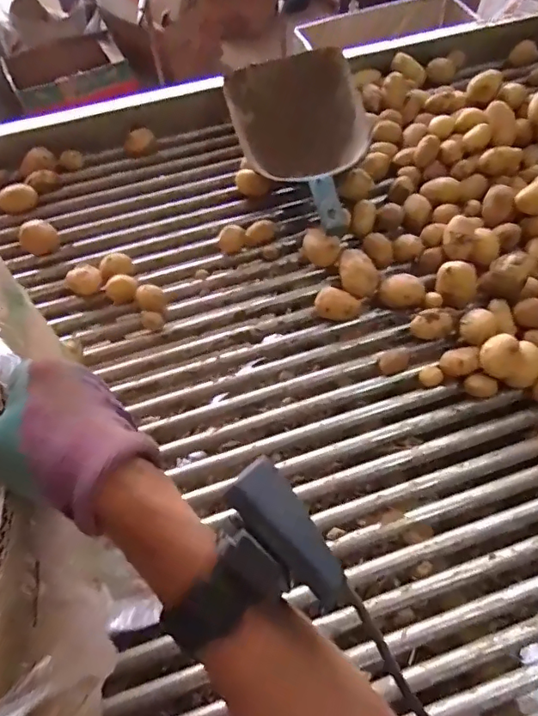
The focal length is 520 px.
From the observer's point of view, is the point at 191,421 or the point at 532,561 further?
the point at 191,421

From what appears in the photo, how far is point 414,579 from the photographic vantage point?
49.7 cm

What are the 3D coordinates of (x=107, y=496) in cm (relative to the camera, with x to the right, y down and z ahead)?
(-7.6, 6.6, 24.5)

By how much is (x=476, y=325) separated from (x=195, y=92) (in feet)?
2.037

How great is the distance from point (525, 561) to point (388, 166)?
550 mm

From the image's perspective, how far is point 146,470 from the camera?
0.260 metres

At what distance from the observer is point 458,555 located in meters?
0.508

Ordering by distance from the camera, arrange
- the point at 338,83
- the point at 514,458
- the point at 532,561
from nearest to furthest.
the point at 532,561 → the point at 514,458 → the point at 338,83

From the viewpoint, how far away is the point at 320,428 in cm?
58.5

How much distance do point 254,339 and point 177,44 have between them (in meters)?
1.895

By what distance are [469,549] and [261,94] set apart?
2.177 feet

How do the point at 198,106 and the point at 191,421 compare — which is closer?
the point at 191,421

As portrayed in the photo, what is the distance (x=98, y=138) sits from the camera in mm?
844

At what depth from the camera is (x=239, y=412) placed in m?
0.602

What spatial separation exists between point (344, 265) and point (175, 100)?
1.528 feet

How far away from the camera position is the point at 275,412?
0.599 m

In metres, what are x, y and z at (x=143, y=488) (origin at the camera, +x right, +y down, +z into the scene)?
(-0.062, 0.064, 0.253)

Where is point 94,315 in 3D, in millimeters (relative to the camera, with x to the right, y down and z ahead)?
(-229, -56, 682)

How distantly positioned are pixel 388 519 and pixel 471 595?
3.89 inches

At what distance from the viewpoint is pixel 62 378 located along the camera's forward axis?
282 millimetres

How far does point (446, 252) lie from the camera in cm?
66.6

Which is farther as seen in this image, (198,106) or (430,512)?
(198,106)

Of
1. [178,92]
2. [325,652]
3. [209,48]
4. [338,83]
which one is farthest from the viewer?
[209,48]
